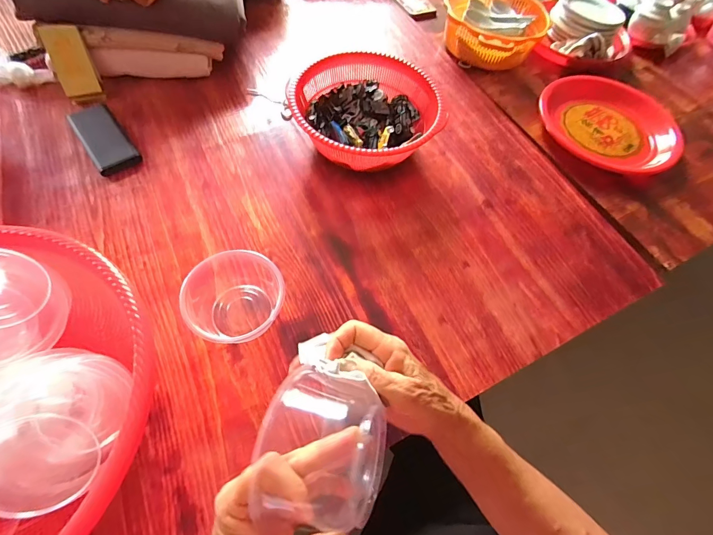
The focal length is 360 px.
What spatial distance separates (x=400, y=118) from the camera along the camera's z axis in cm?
59.3

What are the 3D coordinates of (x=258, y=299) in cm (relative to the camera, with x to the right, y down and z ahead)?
(-13.0, 4.3, 48.4)

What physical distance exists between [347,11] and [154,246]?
69.6 centimetres

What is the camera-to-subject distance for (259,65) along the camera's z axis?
0.73 metres

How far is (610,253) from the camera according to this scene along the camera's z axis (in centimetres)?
57.4

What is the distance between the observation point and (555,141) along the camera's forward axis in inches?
25.86

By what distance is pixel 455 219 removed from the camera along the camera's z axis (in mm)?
574

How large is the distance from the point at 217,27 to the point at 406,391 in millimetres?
687

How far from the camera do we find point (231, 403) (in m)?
0.42

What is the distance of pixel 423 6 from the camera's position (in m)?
0.86

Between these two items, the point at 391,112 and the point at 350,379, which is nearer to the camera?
the point at 350,379

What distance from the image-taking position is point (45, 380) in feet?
1.05

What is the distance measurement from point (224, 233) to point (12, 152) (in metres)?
0.38

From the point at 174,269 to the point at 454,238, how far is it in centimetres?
40.5

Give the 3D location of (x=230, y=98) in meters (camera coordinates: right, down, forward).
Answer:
(-0.229, -0.306, 0.662)

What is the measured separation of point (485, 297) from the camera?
1.685 ft

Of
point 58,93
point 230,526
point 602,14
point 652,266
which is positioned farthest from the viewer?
point 602,14

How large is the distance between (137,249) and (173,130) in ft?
0.77

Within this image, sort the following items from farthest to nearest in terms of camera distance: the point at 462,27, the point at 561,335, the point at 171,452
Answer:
the point at 462,27, the point at 561,335, the point at 171,452

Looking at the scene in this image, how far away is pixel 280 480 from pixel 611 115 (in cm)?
85.2

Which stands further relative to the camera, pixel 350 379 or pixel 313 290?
pixel 313 290

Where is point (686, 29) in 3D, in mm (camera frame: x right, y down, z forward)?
(785, -566, 867)

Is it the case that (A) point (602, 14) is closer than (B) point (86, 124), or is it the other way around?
(B) point (86, 124)
